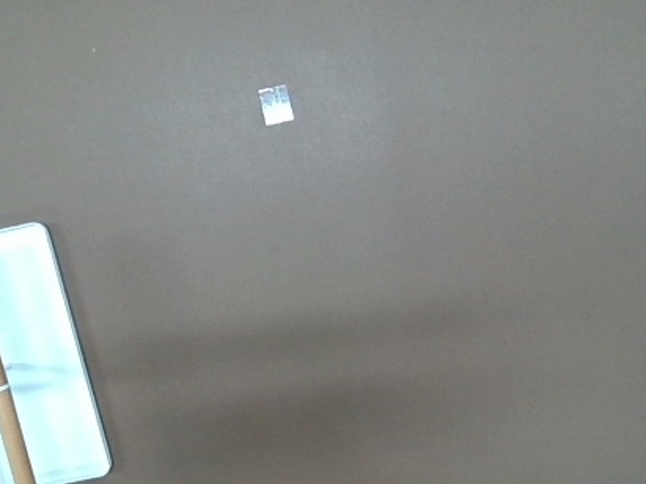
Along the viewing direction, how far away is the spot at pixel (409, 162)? approx. 53.7 centimetres
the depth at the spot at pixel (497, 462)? approx. 56.1 centimetres
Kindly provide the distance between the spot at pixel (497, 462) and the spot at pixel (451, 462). approx. 4.3 centimetres
